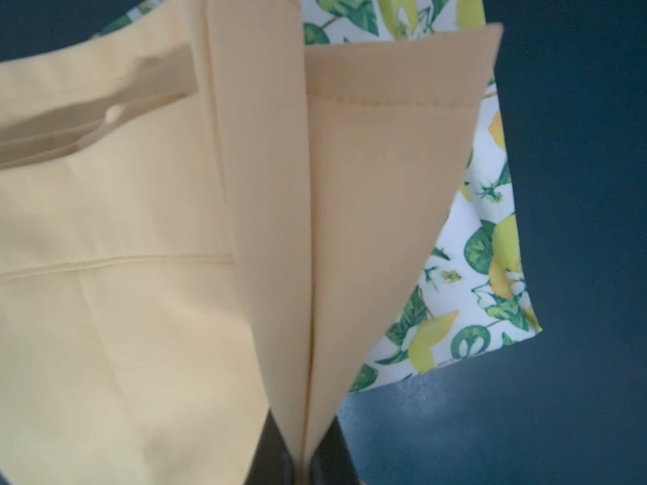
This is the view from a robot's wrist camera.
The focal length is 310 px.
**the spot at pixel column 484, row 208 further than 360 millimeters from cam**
no

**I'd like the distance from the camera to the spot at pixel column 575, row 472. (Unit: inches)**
approx. 7.6 inches

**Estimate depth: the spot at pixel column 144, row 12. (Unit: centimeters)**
approx. 12.9 centimeters

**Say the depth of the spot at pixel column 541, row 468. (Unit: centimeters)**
approx. 19.4 centimeters

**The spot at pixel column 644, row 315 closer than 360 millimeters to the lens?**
yes

